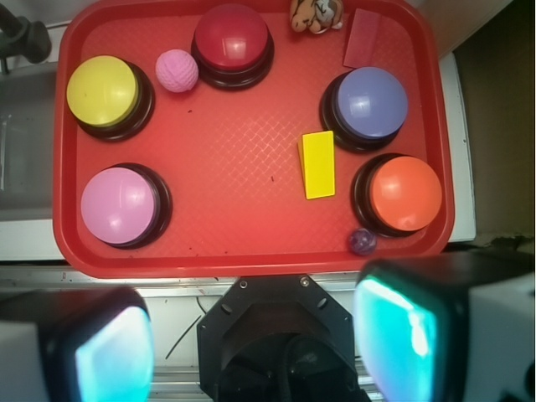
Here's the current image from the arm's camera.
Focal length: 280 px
Question: For a robot that picked up the red dome button seen at (232, 40), which way would it carry it to reach the light-pink dome button seen at (122, 205), left or right in the frame? Format: JSON
Answer: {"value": "left"}

Question: The gripper's maximum opening is 0.093 metres. Is the pink dimpled ball too wide to go between the fingers? Format: JSON
Answer: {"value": false}

Question: If someone slid the light-pink dome button seen at (122, 205) over to the red dome button seen at (232, 40), would it travel up or down in the frame? Format: JSON
Answer: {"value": "up"}

Question: Camera stays still; the pink dimpled ball moves. Right or left to be horizontally centred? Format: JSON
Answer: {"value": "right"}

Question: With respect to the light-pink dome button seen at (122, 205), does the pink dimpled ball appear down or up in the frame? Format: JSON
Answer: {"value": "up"}

